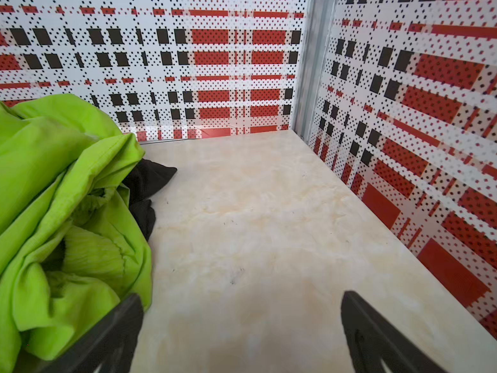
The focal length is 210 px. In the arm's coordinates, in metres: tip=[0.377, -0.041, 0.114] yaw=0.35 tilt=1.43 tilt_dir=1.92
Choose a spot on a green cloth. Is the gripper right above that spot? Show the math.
Green cloth: pixel (44, 253)
Spot straight below the gripper: below the image
Gap right in the image ≈ -0.121 m
Gap up in the image ≈ 0.038 m
Image right, in the arm's axes = (cos(yaw), sin(yaw)) = (cos(0.35), sin(0.35)) = (0.939, 0.343)
Image up, in the arm's axes = (-sin(yaw), cos(yaw)) = (-0.343, 0.939)
Move = gap right * image right + gap up * image up = -0.121 * (0.939, 0.343) + 0.038 * (-0.343, 0.939) = (-0.127, -0.006) m
New position = tip + move = (0.377, -0.041) + (-0.127, -0.006) = (0.250, -0.047) m
Distance to move = sqrt((-0.127)^2 + (-0.006)^2) = 0.127 m
Lined up (within 0.02 m)? 0.127 >= 0.02, so no
